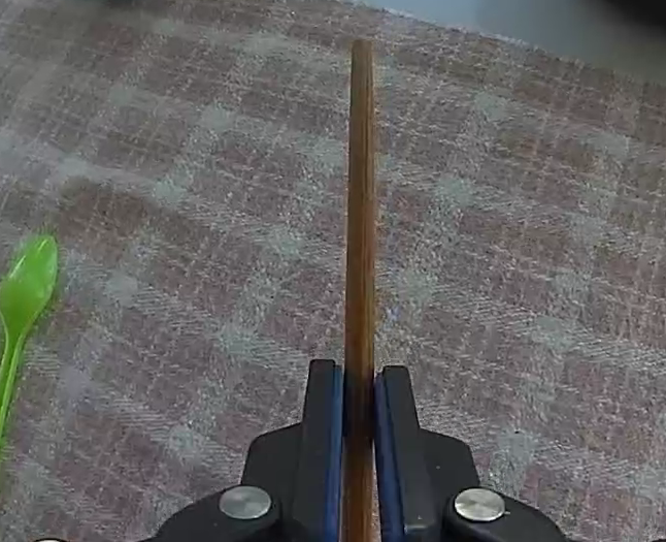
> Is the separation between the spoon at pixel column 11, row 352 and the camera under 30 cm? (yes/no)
Yes.
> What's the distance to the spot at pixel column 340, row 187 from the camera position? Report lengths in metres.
0.224
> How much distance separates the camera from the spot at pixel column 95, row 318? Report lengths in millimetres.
220
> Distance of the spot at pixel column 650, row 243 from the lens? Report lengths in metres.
0.201
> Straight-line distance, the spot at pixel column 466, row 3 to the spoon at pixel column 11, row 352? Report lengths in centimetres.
23.2
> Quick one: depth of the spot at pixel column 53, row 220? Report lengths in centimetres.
23.6
